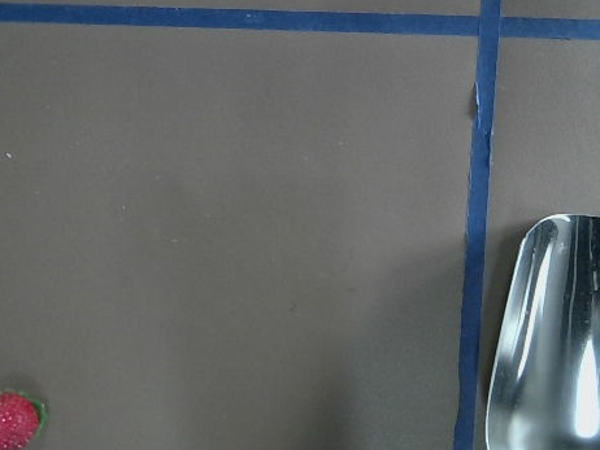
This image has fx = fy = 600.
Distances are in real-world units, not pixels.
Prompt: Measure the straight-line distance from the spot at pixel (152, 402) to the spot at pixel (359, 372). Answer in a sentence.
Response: From the spot at pixel (152, 402) to the spot at pixel (359, 372) it is 11.3 cm.

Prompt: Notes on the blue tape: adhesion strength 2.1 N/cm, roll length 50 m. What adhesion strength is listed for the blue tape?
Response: The listed adhesion strength of the blue tape is 2.1 N/cm.

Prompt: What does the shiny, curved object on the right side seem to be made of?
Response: It seems to be made of polished metal.

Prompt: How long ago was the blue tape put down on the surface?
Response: I can't tell from the photo how long ago the blue tape was put down.

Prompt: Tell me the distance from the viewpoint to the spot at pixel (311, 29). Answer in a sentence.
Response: The image puts the spot at pixel (311, 29) at a depth of 30.6 cm.

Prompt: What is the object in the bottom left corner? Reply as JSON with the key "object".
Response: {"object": "strawberry"}

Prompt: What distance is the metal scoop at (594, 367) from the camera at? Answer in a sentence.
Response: The metal scoop at (594, 367) has a depth from the camera of 28.4 cm.

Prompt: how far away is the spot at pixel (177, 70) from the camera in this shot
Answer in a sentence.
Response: The image puts the spot at pixel (177, 70) at a depth of 31.8 cm.

